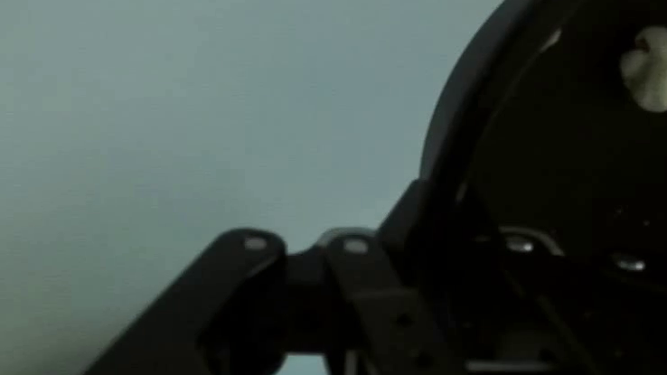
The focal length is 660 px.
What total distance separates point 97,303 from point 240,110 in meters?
0.098

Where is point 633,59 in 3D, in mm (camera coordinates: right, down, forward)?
(77, -33, 172)

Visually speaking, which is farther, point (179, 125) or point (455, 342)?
point (179, 125)

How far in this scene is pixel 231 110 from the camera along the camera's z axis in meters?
0.250

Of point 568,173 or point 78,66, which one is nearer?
point 568,173

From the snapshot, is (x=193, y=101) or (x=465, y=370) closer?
(x=465, y=370)

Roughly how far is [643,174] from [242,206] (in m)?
0.150

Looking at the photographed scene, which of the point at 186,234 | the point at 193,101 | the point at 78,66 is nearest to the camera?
the point at 78,66

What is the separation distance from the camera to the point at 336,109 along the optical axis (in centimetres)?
26.8

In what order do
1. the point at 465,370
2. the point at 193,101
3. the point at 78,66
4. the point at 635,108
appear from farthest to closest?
the point at 193,101 > the point at 78,66 > the point at 635,108 > the point at 465,370

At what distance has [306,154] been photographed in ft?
0.896

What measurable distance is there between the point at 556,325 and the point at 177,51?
0.172m

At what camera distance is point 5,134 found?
0.725 feet

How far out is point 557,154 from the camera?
0.592 feet

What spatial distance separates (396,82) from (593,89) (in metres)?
0.109

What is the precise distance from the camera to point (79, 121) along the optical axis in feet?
0.751

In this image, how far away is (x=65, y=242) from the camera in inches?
9.80

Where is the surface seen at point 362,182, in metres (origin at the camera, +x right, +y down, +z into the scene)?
(0.013, -0.002, 0.292)

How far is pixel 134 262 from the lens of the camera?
0.869 ft

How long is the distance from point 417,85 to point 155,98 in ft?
0.357

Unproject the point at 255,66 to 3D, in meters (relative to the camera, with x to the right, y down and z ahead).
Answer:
(-0.029, -0.045, 0.245)

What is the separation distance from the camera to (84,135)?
0.232 metres

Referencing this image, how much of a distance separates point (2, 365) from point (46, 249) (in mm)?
56
